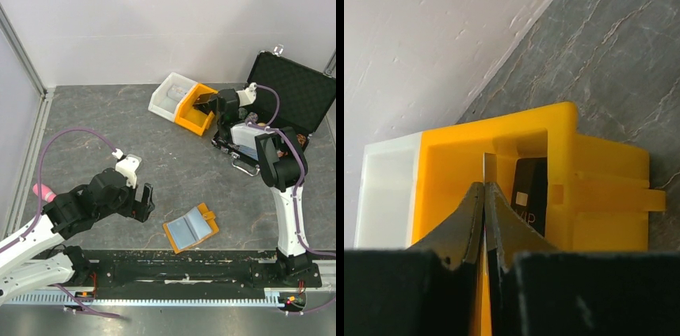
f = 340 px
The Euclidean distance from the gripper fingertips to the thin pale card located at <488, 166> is 0.5 in.
